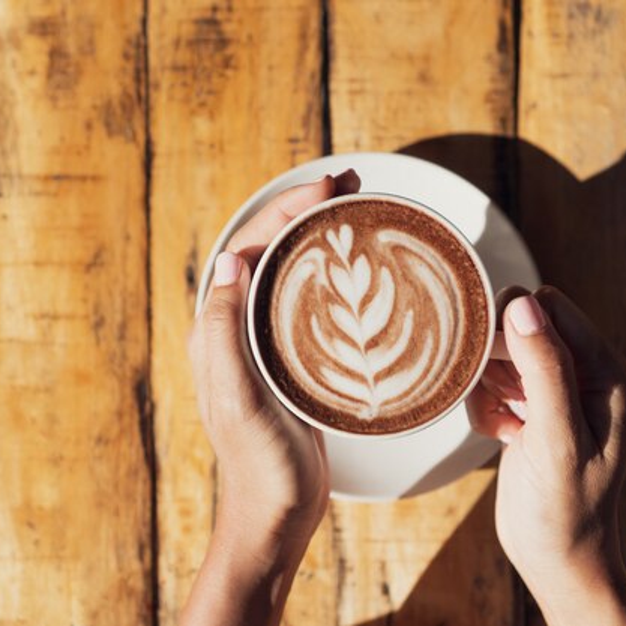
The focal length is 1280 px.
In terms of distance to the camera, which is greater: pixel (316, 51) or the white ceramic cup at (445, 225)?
Pixel (316, 51)
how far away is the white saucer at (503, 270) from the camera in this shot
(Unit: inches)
Approx. 22.4 in
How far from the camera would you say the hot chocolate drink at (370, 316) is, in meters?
Approx. 0.516 m
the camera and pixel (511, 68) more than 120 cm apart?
No
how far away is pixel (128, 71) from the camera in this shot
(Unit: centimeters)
Approx. 61.6 cm
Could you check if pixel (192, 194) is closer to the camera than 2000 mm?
Yes
